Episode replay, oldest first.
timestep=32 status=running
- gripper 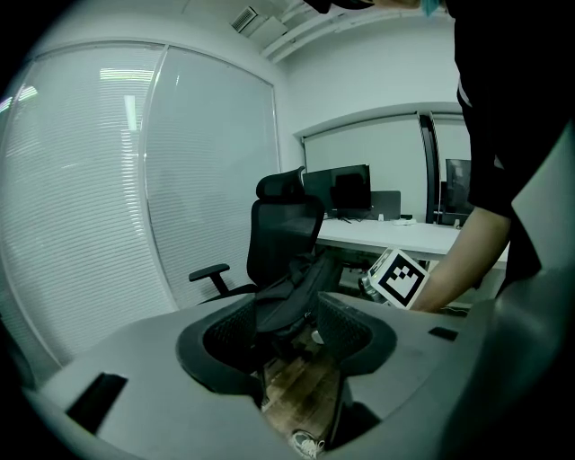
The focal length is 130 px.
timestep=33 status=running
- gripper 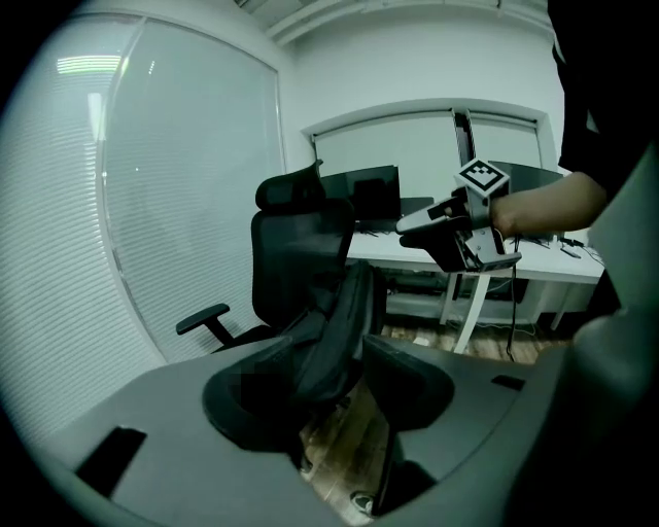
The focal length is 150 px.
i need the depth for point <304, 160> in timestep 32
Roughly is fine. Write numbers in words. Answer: One hundred seventy-three centimetres
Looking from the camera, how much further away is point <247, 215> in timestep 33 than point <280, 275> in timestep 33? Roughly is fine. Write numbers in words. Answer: Thirty-two centimetres
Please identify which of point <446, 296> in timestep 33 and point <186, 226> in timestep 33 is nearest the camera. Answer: Point <186, 226> in timestep 33
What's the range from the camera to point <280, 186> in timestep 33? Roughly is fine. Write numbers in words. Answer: Fifty-eight centimetres
